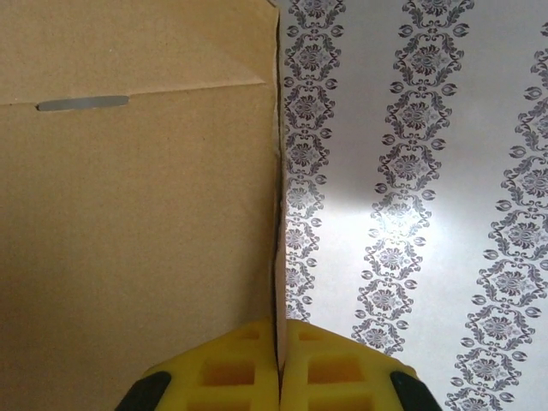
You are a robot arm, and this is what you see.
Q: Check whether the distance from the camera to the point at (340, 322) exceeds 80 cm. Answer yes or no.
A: No.
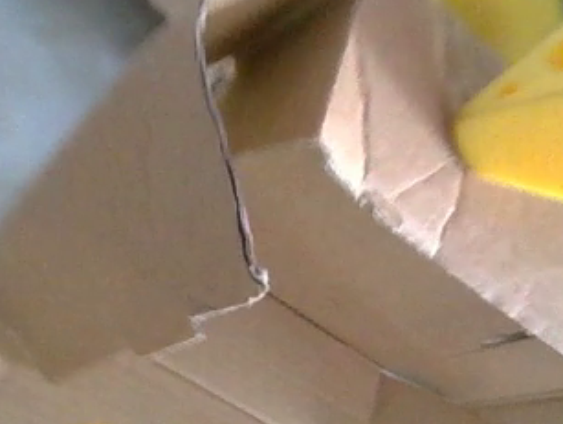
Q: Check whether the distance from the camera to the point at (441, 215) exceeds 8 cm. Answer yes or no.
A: Yes.
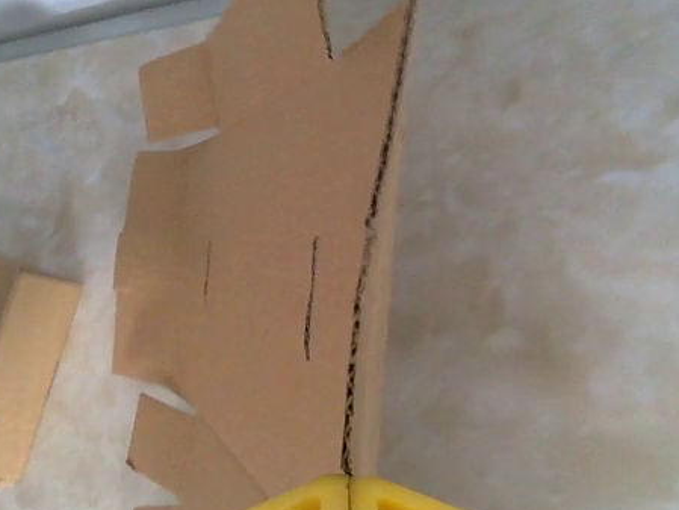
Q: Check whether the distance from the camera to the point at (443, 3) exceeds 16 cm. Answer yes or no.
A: Yes.
